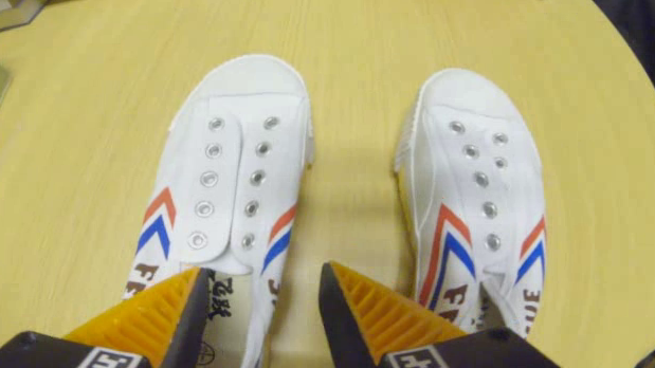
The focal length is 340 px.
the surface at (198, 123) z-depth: 18.0 cm
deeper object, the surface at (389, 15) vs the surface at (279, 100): the surface at (389, 15)
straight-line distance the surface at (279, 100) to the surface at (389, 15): 18.7 cm
